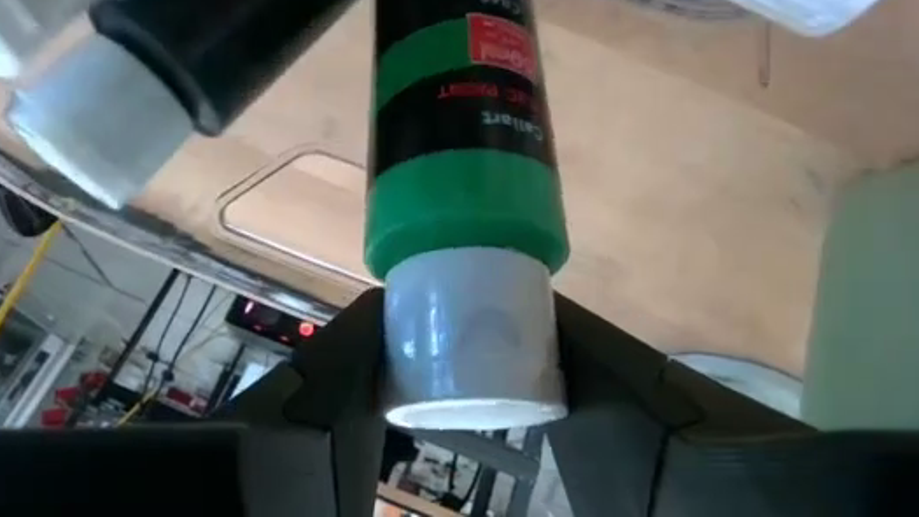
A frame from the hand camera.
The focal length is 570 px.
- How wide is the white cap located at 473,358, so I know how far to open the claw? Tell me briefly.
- Looks like 0.025 meters.
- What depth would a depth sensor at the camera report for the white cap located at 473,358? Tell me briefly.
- Somewhere near 0.076 meters.
